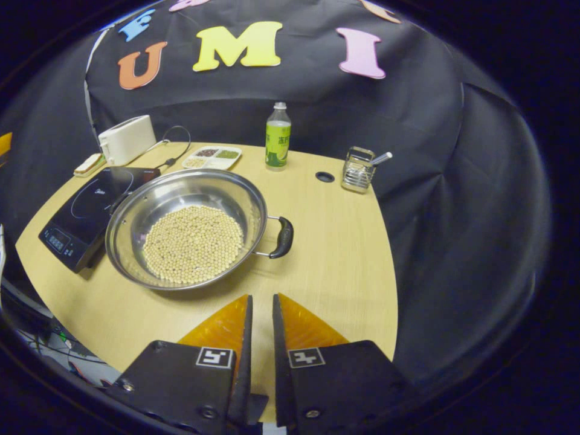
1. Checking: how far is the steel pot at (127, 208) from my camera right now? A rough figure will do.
269 mm.
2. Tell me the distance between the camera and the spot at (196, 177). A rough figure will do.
358 mm.
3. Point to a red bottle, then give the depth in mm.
I don't see any red bottle in this image.
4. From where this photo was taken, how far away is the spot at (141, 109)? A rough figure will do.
579 mm.
